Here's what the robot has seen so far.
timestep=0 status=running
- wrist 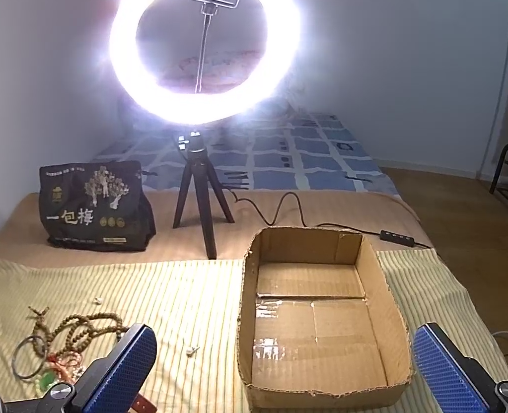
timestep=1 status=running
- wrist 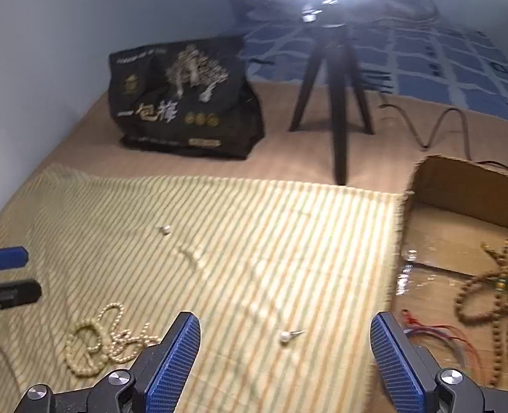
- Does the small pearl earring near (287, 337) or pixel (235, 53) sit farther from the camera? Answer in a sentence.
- Between the small pearl earring near (287, 337) and pixel (235, 53), the object deeper in the scene is pixel (235, 53).
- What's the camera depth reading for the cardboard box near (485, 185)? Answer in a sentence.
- From the lens, the cardboard box near (485, 185) is about 23.4 cm away.
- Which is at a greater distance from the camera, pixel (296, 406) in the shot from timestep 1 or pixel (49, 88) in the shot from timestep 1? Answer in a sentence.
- Measured from the camera, the farther of pixel (296, 406) in the shot from timestep 1 and pixel (49, 88) in the shot from timestep 1 is pixel (49, 88) in the shot from timestep 1.
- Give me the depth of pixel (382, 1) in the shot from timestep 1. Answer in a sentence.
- Pixel (382, 1) in the shot from timestep 1 lies at roughly 78.3 cm from the camera.
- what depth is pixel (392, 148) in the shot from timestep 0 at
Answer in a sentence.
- Pixel (392, 148) in the shot from timestep 0 has a depth from the camera of 174.8 cm.
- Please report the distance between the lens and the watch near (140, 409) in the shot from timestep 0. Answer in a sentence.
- The camera sees the watch near (140, 409) in the shot from timestep 0 at a depth of 24.2 cm.
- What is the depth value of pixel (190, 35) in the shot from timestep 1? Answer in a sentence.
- The distance from the camera to pixel (190, 35) in the shot from timestep 1 is 84.9 cm.
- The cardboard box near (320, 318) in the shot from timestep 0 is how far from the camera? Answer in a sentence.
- The cardboard box near (320, 318) in the shot from timestep 0 has a depth from the camera of 36.8 cm.
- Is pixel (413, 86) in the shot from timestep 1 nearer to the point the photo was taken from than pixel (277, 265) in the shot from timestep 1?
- No.
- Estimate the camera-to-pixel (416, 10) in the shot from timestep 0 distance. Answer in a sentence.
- Pixel (416, 10) in the shot from timestep 0 appears at a camera distance of 130.7 cm.
